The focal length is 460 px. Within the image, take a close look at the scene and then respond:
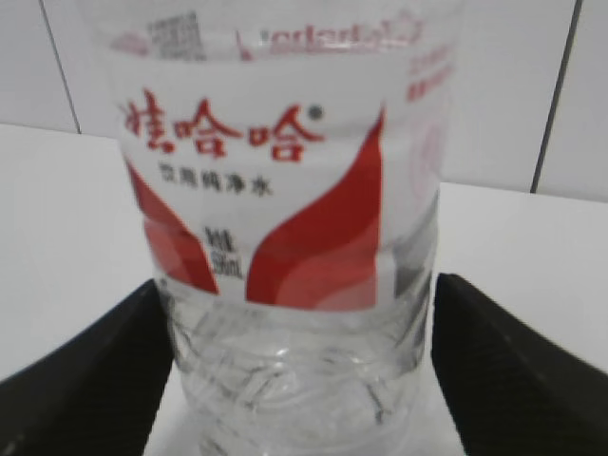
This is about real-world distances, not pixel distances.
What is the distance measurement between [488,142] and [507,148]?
13 millimetres

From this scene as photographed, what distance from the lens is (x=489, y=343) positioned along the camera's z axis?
8.8cm

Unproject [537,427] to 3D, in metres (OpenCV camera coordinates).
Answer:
(0.035, 0.033, 0.071)

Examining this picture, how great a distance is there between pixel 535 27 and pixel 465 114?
6.3 cm

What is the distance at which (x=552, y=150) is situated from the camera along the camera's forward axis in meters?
0.302

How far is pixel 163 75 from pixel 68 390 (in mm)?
304

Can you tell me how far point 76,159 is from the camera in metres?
0.408

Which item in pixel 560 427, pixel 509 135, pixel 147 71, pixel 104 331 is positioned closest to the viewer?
pixel 560 427

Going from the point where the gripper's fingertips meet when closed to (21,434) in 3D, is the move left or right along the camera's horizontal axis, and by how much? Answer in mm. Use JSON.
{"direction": "left", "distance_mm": 35}

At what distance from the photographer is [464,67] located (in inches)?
11.54

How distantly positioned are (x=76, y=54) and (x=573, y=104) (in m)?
0.381

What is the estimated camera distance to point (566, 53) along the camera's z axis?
0.269 metres

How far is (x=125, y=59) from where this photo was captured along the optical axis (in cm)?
38.1

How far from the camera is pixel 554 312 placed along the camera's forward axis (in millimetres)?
226

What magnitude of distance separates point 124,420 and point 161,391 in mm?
20

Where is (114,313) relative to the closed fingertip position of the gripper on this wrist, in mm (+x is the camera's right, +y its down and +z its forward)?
(-39, -4, -24)

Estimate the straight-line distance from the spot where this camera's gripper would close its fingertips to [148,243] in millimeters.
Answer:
193

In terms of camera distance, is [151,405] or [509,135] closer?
[151,405]

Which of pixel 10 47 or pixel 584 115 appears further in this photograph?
pixel 10 47

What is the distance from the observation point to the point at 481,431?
93 mm

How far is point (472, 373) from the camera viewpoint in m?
0.096

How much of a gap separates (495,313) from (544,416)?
0.096 ft

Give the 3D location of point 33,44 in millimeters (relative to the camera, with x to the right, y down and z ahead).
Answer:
(-237, -145, 409)

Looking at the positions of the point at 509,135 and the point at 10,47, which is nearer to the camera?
the point at 509,135

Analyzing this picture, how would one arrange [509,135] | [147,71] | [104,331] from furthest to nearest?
[147,71]
[509,135]
[104,331]

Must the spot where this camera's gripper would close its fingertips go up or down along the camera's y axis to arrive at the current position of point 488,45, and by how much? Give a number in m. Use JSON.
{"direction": "up", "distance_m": 0.125}

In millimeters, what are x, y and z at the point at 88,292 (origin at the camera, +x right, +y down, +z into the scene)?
(-119, 44, 256)
